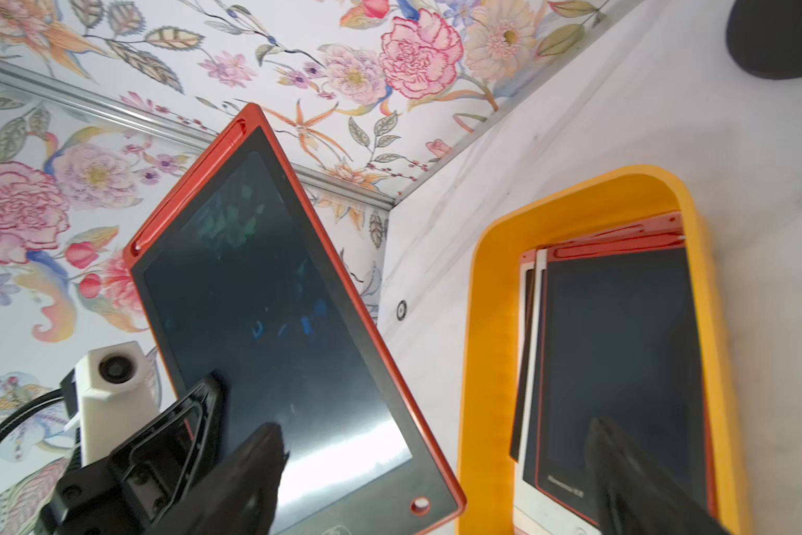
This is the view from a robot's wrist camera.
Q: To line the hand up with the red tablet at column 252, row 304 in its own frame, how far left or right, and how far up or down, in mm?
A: 98 to the left and 21 down
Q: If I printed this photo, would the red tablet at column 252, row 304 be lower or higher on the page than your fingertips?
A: higher
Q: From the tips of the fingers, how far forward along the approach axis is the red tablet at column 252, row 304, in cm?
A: 9.4
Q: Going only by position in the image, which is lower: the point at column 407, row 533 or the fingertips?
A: the point at column 407, row 533
